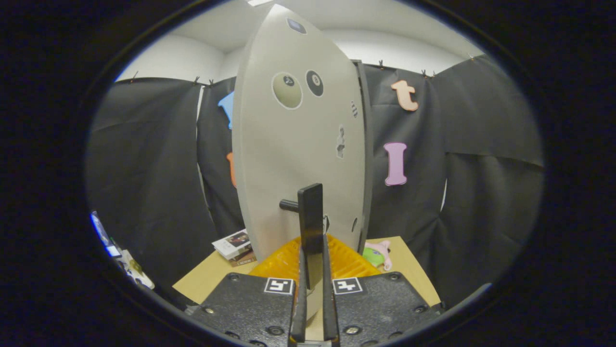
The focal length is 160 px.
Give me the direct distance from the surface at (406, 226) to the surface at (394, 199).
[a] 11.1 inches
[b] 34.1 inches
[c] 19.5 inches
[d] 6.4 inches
[a] 11.1 inches
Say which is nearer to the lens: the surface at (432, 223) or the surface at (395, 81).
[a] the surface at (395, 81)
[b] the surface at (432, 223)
[a] the surface at (395, 81)
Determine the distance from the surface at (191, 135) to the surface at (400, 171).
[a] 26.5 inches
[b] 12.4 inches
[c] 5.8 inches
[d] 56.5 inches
[d] 56.5 inches
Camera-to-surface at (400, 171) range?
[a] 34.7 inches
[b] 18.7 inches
[a] 34.7 inches
